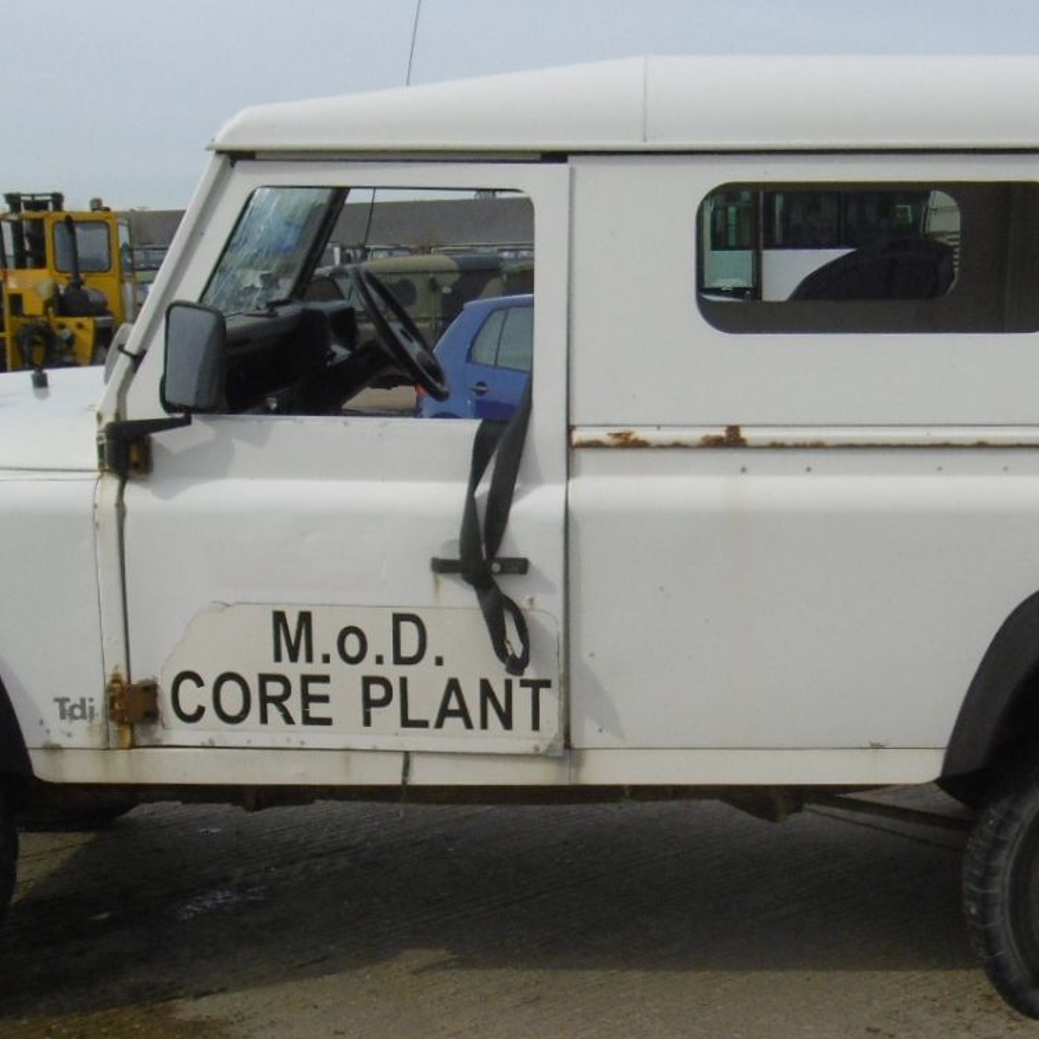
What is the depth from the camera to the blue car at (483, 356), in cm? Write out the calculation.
Opposite edges: (478, 299), (478, 420)
Physical span parallel to the image plane ~ 26.8 cm
Span in pixels = 420 - 299 = 121 px
Focal length ~ 1830 px
Depth = focal length * physical span / span in pixels = 1830 * 26.8 / 121 = 405.3 cm
